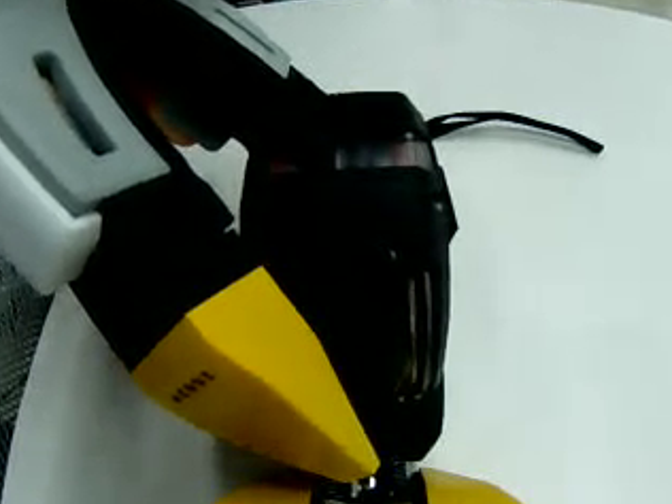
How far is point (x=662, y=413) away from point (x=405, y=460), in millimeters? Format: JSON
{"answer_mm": 98}

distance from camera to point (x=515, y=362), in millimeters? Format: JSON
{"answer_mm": 144}

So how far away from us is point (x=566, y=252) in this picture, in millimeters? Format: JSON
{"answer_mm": 172}

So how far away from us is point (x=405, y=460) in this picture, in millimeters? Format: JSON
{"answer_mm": 111}

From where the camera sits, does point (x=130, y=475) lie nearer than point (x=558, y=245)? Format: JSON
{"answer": true}

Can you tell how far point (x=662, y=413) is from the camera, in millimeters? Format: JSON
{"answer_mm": 121}

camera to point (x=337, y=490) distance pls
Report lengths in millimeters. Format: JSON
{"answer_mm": 113}

